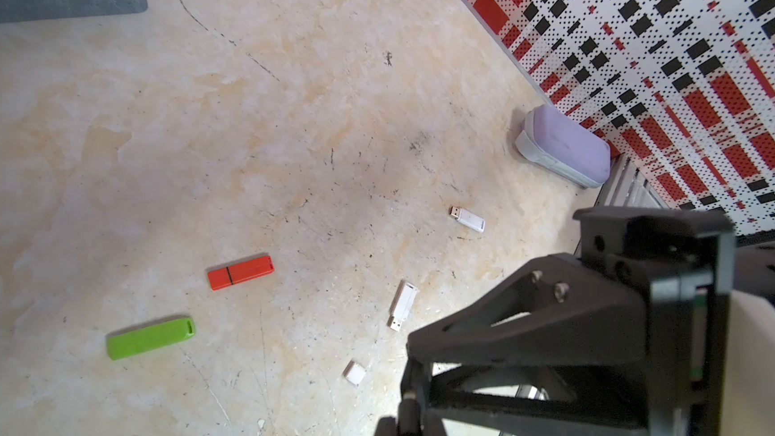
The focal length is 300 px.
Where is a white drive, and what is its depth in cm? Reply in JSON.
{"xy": [467, 220], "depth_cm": 41.2}
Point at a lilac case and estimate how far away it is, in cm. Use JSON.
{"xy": [564, 144], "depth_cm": 46.6}
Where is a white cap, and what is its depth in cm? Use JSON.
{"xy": [354, 372], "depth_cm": 32.0}
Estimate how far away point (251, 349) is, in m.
0.290
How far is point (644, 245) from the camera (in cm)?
11.1
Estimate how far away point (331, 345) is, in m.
0.320
